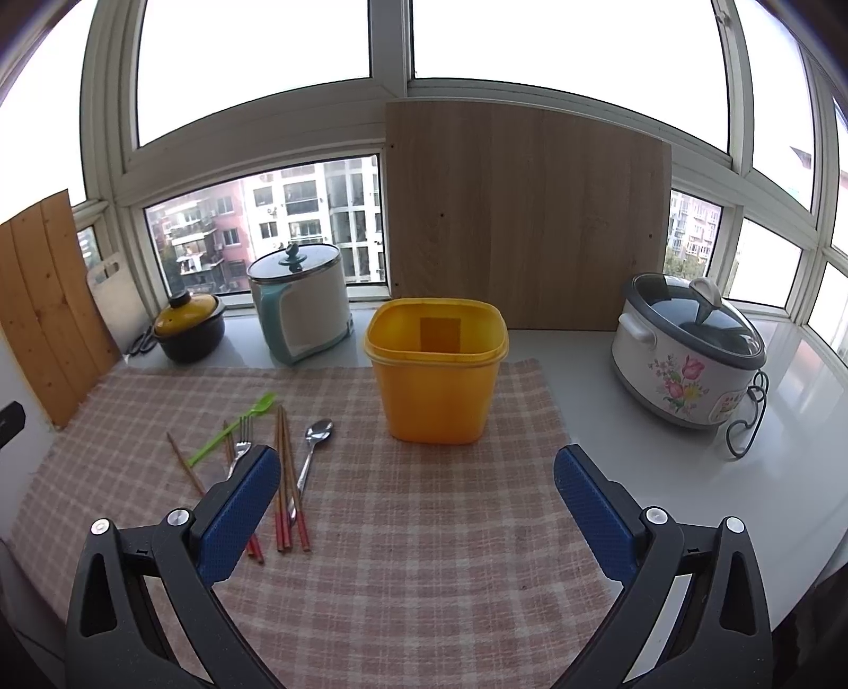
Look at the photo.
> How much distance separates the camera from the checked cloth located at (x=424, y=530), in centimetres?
about 29.1 cm
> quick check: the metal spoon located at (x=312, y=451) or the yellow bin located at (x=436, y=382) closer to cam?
the yellow bin
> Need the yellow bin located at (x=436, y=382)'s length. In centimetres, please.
about 17.2 cm
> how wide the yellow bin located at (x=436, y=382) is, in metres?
about 0.122 m
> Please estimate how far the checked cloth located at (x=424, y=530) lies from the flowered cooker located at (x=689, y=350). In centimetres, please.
about 37.6 cm
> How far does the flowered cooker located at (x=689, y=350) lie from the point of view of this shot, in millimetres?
about 301 mm
